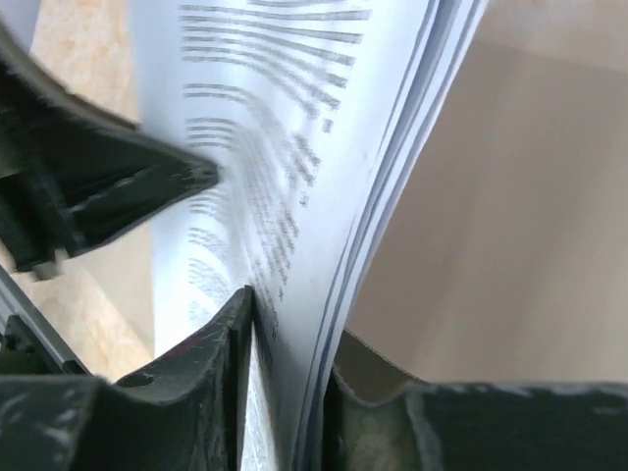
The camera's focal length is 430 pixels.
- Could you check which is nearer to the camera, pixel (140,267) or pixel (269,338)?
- Pixel (269,338) sits closer.
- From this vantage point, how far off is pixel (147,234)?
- About 37.9cm from the camera.
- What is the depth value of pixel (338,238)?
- 9.8cm or so.
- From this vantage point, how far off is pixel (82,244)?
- I'd say 18.9cm.
